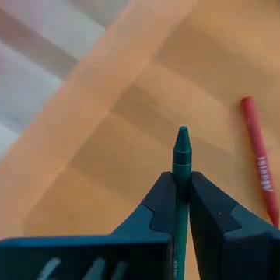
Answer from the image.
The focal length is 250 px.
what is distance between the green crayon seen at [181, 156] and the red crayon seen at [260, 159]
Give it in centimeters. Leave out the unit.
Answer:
8.9
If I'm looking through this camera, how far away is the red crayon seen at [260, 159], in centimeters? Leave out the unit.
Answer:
16.0
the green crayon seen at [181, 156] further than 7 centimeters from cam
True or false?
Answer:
true
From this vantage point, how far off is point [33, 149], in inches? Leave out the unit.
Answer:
6.5
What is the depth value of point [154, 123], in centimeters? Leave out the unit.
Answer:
16.5
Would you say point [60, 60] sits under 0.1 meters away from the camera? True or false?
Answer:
false
